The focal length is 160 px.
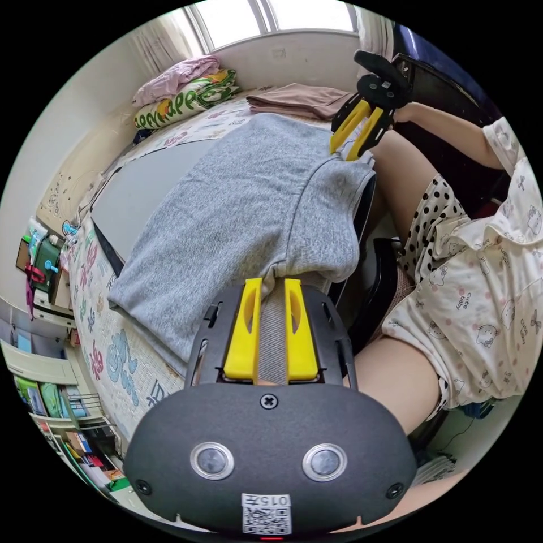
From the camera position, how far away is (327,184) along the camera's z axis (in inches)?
9.19

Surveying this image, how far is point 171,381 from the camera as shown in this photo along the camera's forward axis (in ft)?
0.75

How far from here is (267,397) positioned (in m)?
0.05

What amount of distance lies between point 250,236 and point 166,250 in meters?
0.19

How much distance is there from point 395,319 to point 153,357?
0.55 metres

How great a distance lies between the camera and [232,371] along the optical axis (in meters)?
0.06

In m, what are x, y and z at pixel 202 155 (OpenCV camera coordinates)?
(-0.207, -0.355, 0.356)

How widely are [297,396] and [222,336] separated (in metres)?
0.05

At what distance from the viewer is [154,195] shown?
0.39 meters

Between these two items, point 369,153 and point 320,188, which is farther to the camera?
point 369,153

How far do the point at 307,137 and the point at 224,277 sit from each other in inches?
17.38

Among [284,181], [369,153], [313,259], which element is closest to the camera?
[313,259]

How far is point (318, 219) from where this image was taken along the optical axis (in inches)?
8.78

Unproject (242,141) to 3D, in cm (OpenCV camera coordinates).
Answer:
(-8.3, -37.7, 33.9)

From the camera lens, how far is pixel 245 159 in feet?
0.99

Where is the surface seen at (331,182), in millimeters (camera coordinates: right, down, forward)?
(101, -163, 234)

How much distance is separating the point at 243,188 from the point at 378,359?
0.41 meters

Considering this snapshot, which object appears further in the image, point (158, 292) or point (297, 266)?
point (158, 292)

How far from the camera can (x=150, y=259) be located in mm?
279

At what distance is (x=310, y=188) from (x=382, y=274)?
34.6cm

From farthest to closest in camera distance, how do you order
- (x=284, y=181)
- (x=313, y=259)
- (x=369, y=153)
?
1. (x=369, y=153)
2. (x=284, y=181)
3. (x=313, y=259)

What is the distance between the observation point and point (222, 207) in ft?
0.87
